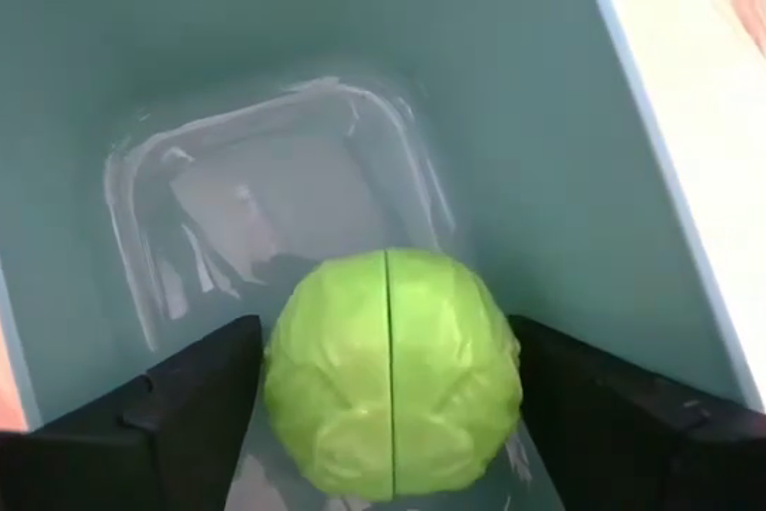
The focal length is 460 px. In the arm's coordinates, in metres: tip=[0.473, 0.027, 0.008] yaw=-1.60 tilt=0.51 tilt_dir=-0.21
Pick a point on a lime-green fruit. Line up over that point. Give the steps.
Lime-green fruit: at (390, 372)
Going straight down, the gripper lands at: (385, 339)
Offset right in the image ≈ -0.005 m
Offset up in the image ≈ -0.005 m
Image right, in the arm's axes = (cos(yaw), sin(yaw)) = (cos(-1.60), sin(-1.60)) = (-0.029, -1.000)
Image up, in the arm's axes = (-sin(yaw), cos(yaw)) = (1.000, -0.029)
Move = offset right × image right + offset up × image up = -0.005 × (-0.029, -1.000) + (-0.005) × (1.000, -0.029) = (-0.005, 0.005) m
Target = tip + move = (0.473, 0.027) + (-0.005, 0.005) = (0.468, 0.032) m
Length of the move = √((-0.005)² + 0.005²) = 0.007 m
Lined up before moving (within 0.02 m)? 0.007 < 0.02, so yes
